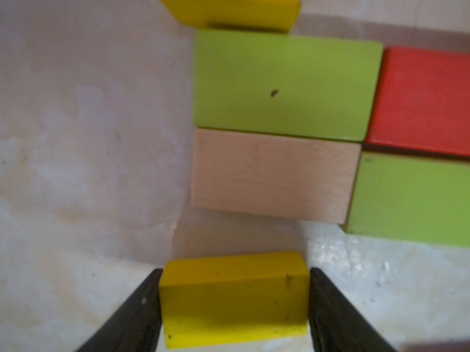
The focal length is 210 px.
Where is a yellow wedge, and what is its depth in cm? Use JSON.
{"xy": [224, 0], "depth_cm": 5.7}
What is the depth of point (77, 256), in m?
0.108
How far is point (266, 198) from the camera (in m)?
0.080
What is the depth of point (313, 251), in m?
0.099
